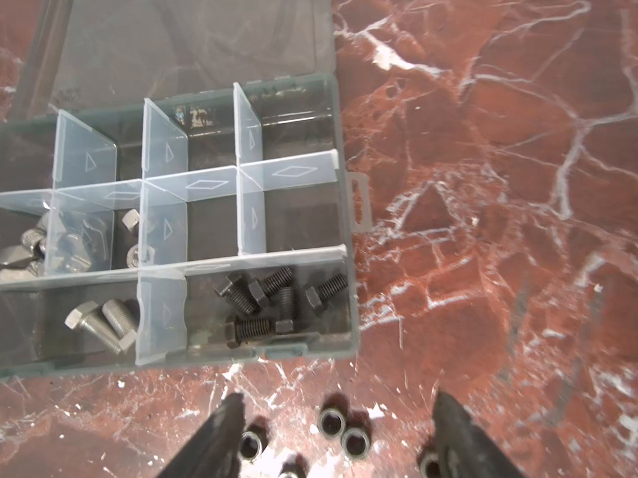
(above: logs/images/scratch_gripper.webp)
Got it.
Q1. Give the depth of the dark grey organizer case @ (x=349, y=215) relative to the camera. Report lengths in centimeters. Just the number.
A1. 20.7

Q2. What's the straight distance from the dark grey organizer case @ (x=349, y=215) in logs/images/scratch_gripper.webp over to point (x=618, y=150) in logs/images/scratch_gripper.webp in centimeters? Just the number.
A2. 23.4

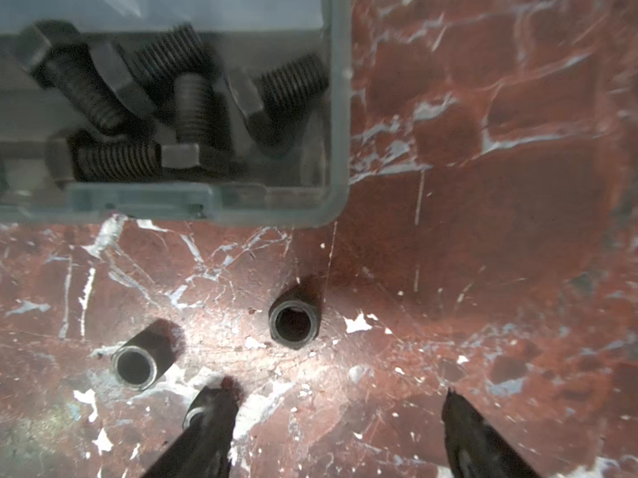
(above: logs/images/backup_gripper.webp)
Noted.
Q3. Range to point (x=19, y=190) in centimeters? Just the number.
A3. 13.3

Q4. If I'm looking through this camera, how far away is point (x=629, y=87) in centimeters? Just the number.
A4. 10.9

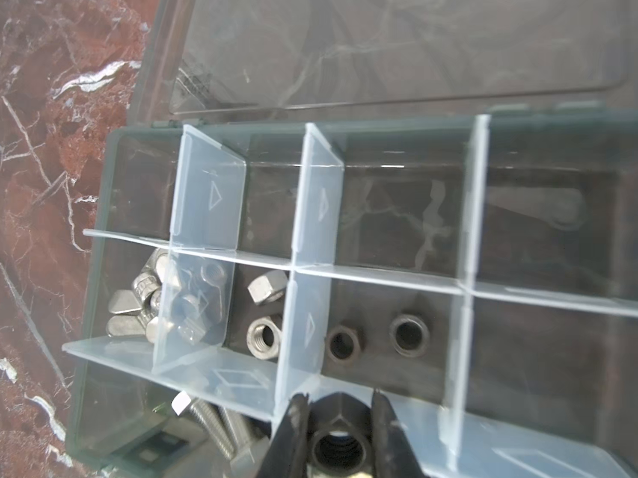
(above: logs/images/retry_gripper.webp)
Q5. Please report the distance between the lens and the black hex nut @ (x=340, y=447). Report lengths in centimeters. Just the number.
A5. 9.7

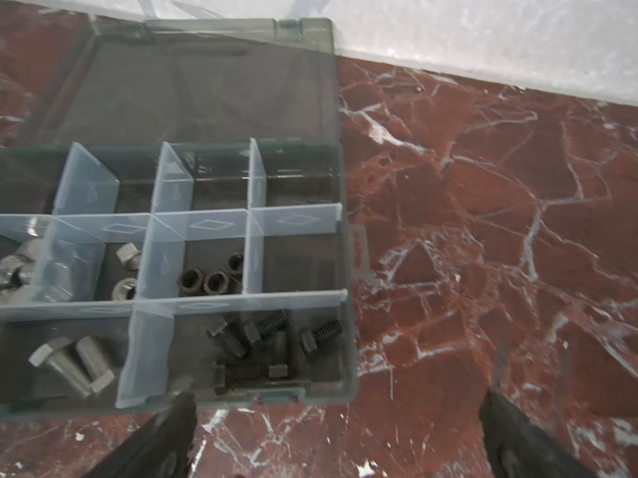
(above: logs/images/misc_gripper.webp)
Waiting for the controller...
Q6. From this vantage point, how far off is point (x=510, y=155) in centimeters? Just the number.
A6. 30.4

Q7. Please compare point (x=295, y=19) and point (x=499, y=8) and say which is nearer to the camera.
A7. point (x=499, y=8)

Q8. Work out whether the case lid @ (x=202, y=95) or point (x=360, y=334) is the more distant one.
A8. case lid @ (x=202, y=95)

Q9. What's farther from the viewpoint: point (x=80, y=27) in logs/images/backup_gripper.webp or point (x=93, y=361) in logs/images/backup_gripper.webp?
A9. point (x=93, y=361) in logs/images/backup_gripper.webp

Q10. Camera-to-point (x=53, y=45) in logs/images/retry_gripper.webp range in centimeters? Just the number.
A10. 31.8

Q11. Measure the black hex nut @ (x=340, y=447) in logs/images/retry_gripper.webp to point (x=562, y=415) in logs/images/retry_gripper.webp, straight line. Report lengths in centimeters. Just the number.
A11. 11.7

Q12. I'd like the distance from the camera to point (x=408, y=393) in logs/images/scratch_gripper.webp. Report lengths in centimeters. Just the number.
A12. 22.2

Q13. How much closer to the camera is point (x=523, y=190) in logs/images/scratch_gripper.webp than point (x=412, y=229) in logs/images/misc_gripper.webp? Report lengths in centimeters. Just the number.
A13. 4.6

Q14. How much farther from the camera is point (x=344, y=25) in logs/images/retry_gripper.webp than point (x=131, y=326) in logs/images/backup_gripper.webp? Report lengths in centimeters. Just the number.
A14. 5.2

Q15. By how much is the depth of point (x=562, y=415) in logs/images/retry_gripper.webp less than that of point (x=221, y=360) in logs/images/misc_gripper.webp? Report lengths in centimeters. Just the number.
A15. 9.9

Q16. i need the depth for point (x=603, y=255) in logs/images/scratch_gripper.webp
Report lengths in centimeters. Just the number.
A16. 21.5

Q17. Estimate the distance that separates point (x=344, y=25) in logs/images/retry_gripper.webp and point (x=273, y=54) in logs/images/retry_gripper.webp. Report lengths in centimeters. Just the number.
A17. 5.5

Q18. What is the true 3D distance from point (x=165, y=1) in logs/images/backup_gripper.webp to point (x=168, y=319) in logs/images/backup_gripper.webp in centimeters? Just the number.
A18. 11.7

